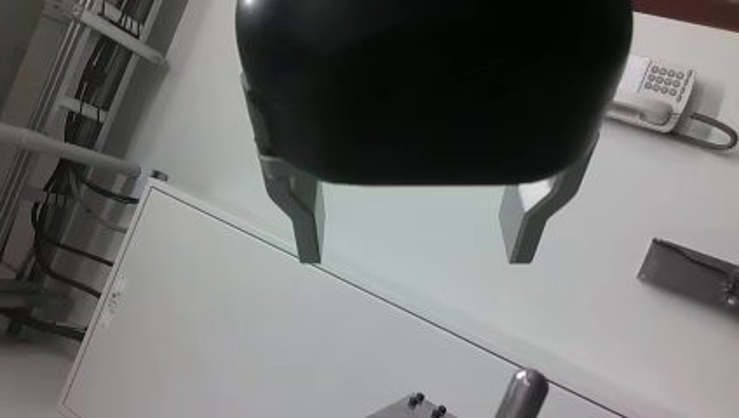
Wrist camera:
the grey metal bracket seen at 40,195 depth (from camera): 1654 millimetres
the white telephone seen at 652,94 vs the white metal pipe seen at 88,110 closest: the white telephone
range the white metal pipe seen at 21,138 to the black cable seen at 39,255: 485 millimetres
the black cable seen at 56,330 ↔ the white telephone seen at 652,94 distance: 1871 millimetres
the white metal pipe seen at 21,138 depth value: 1410 millimetres
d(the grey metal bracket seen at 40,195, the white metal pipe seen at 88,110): 304 millimetres
